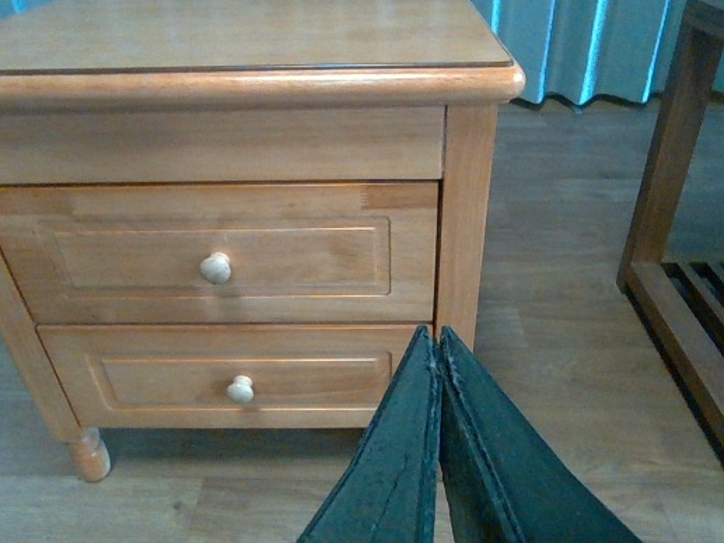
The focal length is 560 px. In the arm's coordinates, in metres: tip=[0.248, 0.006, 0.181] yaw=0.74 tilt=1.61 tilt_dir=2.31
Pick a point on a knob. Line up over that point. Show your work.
Knob: pixel (213, 266)
Where the gripper would land: below the image
Offset right in the image ≈ -0.146 m
Offset up in the image ≈ 0.303 m
Image right, in the arm's axes = (cos(yaw), sin(yaw)) = (cos(0.74), sin(0.74)) = (0.738, 0.674)
Image up, in the arm's axes = (-sin(yaw), cos(yaw)) = (-0.674, 0.738)
Move = offset right × image right + offset up × image up = -0.146 × (0.738, 0.674) + 0.303 × (-0.674, 0.738) = (-0.312, 0.125) m
Goal = tip + move = (0.248, 0.006) + (-0.312, 0.125) = (-0.064, 0.131) m
Distance to move = √((-0.312)² + 0.125²) = 0.336 m
Already lined up (within 0.02 m)? 0.336 ≥ 0.02, so no
